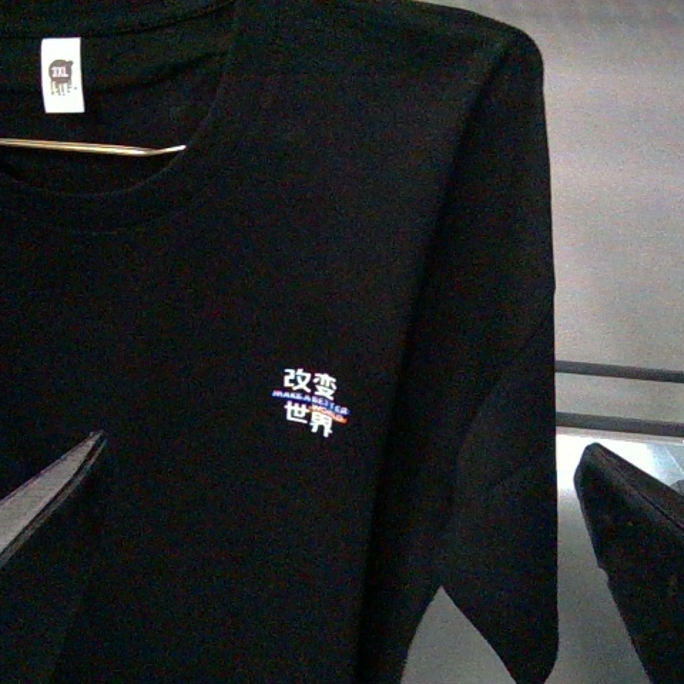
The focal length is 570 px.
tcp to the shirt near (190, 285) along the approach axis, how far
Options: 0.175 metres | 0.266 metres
0.175 metres
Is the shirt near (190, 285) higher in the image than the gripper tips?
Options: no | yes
yes
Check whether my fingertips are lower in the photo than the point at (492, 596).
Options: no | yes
no
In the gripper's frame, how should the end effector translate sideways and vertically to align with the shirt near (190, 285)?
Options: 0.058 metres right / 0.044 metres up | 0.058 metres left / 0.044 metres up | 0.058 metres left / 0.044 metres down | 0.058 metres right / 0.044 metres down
0.058 metres left / 0.044 metres down
